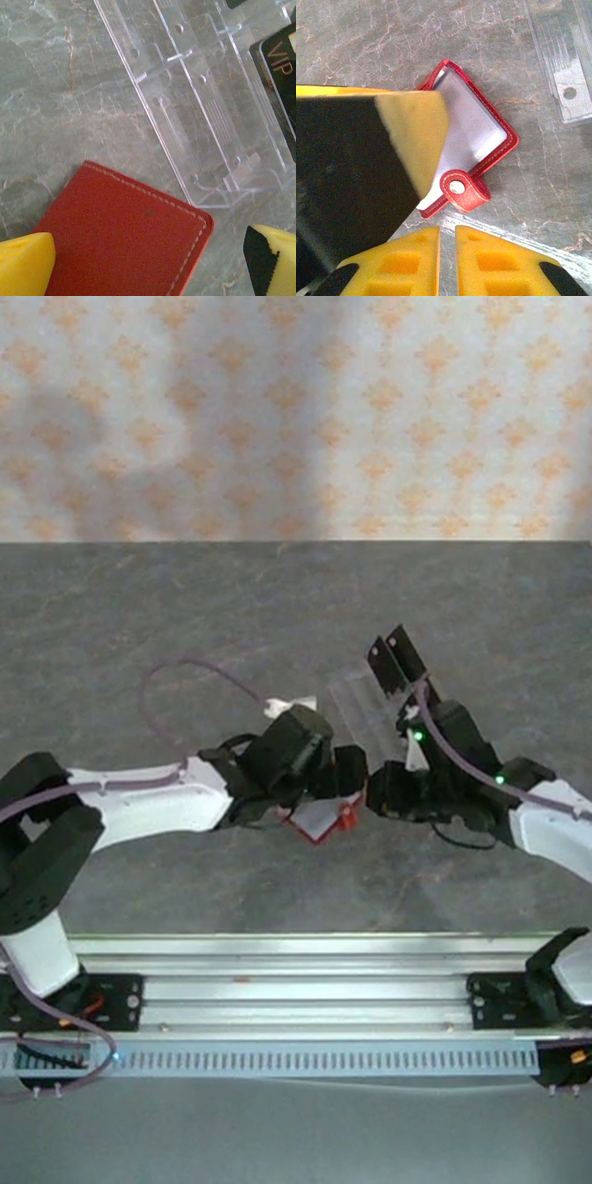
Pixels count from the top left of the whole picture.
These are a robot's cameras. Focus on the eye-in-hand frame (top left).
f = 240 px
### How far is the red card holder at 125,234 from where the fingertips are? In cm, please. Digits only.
1.0

